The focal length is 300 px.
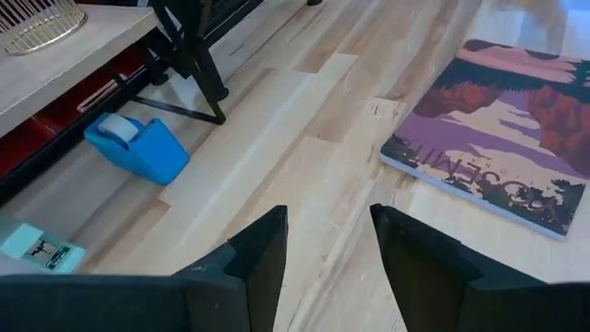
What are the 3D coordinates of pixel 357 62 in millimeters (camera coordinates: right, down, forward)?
(81, -145, 405)

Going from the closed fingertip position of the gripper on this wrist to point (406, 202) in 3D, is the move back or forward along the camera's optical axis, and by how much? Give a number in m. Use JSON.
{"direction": "forward", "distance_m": 0.152}

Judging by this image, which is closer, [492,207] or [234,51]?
[492,207]

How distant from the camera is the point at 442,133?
0.962 feet

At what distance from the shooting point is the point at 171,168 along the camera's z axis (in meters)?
0.334

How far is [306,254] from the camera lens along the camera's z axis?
25.2 cm

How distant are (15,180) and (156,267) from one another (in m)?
0.282

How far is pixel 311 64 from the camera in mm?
426

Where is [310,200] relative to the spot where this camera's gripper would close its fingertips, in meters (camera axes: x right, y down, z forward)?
(0.002, 0.011, 0.175)

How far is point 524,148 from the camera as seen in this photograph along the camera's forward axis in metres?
0.266

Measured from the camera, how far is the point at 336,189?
285 millimetres

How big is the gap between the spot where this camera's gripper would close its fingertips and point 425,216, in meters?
0.172

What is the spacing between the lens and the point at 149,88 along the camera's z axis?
1.588 ft

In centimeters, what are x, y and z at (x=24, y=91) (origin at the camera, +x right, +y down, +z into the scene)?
(-21.0, -5.9, 22.7)

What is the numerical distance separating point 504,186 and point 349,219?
131mm

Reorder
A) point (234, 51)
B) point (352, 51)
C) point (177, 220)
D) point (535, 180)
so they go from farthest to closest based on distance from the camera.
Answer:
1. point (234, 51)
2. point (352, 51)
3. point (177, 220)
4. point (535, 180)

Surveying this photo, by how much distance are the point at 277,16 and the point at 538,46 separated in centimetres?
40.2

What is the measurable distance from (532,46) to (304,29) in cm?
31.3

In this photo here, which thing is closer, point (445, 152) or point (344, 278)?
point (344, 278)

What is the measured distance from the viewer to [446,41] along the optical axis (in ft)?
1.281

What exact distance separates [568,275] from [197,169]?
0.339 metres

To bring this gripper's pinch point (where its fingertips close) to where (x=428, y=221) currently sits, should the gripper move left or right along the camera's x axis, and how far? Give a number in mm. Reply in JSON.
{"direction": "right", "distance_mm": 98}

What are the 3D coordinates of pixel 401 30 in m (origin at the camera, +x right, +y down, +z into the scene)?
(0.150, -0.199, 0.429)

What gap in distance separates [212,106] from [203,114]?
47 mm

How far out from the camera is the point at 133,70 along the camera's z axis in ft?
1.558

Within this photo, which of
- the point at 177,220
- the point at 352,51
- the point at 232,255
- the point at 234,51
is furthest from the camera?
the point at 234,51

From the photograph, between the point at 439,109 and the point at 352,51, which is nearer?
the point at 439,109
